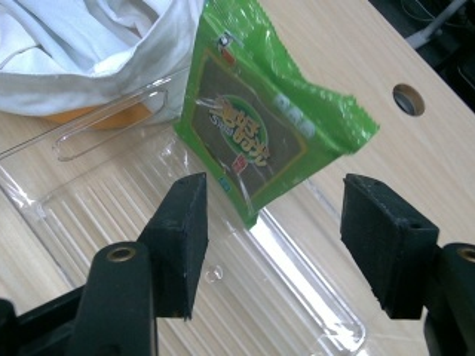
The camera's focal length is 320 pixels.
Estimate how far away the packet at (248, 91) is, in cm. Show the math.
True size ~ 10.6 cm
Opposite edges: (199, 26), (311, 174)
Size in pixels = sqrt((311 - 199)**2 + (174 - 26)**2) = 186 px
Depth = focal length * true size / size in pixels = 320 * 10.6 / 186 = 18.2 cm
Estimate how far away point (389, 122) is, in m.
0.384
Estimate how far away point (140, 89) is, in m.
0.224
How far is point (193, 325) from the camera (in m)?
0.244
